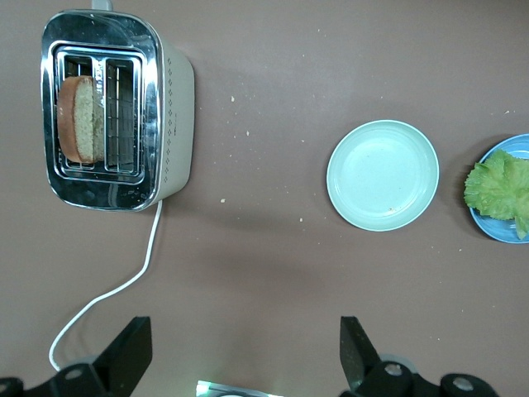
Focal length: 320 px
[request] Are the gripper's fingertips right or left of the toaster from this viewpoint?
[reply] right
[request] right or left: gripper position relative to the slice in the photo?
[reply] right
